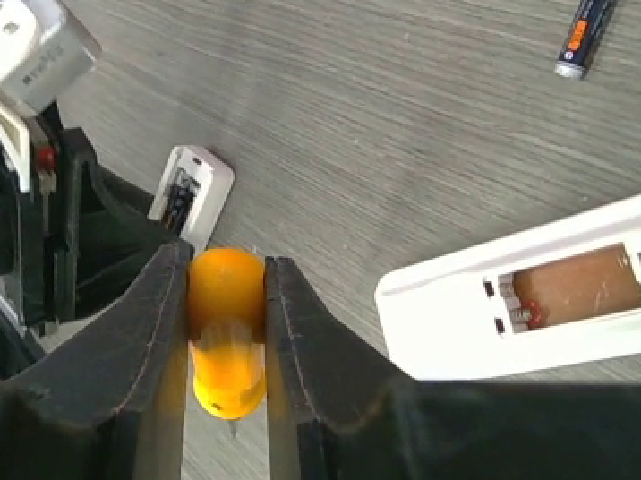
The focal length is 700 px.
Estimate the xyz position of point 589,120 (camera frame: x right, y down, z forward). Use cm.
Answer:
(9.7, -4.3, 26.2)

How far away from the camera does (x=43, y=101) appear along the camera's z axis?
10.10 inches

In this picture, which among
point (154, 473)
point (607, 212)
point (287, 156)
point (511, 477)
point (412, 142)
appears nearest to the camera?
point (511, 477)

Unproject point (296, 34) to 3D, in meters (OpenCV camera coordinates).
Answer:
(-0.013, -0.104, 0.351)

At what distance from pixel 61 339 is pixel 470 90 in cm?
35.3

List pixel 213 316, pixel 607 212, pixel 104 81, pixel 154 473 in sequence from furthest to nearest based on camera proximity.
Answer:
pixel 104 81 > pixel 607 212 > pixel 213 316 > pixel 154 473

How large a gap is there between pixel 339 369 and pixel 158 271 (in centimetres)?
5.3

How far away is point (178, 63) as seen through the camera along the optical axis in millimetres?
413

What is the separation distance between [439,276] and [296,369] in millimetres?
203

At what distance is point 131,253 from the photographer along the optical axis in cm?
35.0

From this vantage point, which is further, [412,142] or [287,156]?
[287,156]

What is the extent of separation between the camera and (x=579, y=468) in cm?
3.4

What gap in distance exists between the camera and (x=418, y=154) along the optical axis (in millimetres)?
308

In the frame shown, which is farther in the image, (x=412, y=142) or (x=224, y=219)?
(x=224, y=219)

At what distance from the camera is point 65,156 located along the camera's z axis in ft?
0.92

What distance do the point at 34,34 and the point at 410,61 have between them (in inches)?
6.26

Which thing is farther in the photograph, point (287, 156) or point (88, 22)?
point (88, 22)

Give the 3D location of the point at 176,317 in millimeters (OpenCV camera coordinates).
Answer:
(-22, 12, 106)

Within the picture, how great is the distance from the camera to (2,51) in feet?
0.77

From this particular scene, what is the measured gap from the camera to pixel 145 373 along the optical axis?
0.268 feet

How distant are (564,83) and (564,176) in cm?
3.5

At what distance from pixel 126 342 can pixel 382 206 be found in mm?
236

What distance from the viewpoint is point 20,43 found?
23.5 cm
